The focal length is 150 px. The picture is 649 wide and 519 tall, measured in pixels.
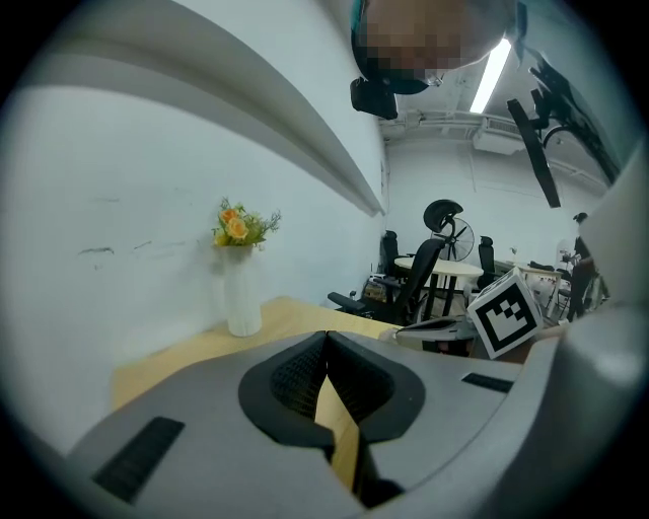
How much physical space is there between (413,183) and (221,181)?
3649 millimetres

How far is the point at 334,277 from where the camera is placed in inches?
46.45

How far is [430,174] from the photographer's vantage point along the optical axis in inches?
104.58

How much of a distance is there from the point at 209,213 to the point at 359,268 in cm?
169.5

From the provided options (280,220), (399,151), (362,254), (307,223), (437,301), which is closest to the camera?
(280,220)

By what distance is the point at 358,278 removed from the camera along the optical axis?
6.114ft

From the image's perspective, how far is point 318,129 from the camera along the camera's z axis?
590 millimetres

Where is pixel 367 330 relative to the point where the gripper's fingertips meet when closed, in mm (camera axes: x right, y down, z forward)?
(122, 161, 312)

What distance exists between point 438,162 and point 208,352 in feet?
13.975

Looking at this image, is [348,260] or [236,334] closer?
[236,334]

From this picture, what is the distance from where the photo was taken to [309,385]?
76mm

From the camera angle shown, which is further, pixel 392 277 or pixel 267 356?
pixel 392 277

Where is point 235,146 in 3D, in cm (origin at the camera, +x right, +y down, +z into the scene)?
(-28.4, -36.4, 38.5)

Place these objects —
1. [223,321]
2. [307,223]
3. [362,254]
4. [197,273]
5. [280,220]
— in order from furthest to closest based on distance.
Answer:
[362,254] → [307,223] → [280,220] → [223,321] → [197,273]

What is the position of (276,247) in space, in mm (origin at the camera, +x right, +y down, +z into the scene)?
(-196, -48, 611)

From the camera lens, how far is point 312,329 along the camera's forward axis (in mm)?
420

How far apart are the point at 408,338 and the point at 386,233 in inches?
124.58

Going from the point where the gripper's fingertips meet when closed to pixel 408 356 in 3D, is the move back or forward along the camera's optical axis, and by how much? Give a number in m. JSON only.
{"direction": "back", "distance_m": 0.047}

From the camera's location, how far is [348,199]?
1.372 meters

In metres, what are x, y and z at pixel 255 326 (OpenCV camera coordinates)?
(-0.189, 0.185, 0.378)

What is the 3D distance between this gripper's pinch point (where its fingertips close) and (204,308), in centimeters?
43.6

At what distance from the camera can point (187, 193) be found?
0.955 feet

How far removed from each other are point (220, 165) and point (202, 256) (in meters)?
0.272

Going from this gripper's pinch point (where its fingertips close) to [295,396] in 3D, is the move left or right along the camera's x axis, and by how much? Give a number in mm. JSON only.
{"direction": "left", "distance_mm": 23}

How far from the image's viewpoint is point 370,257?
2409mm

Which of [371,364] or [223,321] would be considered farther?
[223,321]

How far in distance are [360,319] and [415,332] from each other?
31.7 centimetres
